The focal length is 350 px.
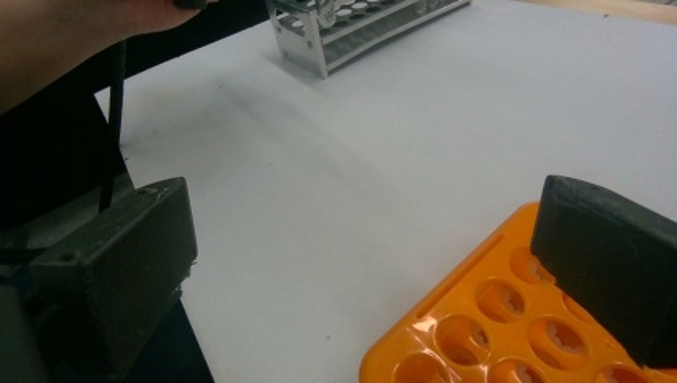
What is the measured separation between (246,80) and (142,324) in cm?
39.2

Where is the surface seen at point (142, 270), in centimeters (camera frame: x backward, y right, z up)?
(-6.9, -3.9, -1.6)

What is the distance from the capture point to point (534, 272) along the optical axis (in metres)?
0.14

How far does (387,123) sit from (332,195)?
9.4 cm

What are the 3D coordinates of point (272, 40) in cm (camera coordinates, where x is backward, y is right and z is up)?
(-49.1, -9.2, 21.6)

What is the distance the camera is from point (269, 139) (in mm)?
324

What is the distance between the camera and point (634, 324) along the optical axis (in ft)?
0.21

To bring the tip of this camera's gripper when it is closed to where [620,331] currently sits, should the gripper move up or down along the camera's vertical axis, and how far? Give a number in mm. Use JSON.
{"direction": "down", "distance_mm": 18}

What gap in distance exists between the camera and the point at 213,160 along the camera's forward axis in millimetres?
318

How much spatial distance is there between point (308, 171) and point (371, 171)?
0.05 meters

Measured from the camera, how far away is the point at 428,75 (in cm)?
35.3

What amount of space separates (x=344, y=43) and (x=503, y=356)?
353 millimetres

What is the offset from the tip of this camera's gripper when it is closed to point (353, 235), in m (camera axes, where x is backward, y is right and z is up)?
(-0.117, 0.002, -0.020)

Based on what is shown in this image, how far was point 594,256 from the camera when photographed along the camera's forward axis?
6.9 centimetres

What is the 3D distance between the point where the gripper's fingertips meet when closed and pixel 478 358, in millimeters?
68

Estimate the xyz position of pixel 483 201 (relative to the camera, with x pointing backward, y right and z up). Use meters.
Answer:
(-0.230, 0.097, -0.006)

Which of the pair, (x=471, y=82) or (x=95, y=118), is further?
(x=95, y=118)

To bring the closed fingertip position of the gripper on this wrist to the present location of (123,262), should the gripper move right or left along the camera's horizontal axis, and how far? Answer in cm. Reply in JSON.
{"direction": "left", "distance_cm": 4.8}

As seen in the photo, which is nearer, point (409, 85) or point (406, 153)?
point (406, 153)

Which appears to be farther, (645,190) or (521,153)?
(521,153)

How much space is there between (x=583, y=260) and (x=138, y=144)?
1.297ft

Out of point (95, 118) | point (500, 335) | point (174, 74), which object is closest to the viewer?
point (500, 335)

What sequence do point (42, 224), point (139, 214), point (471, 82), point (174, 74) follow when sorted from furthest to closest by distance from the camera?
point (42, 224), point (174, 74), point (471, 82), point (139, 214)

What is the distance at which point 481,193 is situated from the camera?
9.23 inches

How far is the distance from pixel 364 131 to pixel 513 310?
0.20 m

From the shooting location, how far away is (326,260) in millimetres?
220

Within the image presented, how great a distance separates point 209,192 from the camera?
0.944 feet
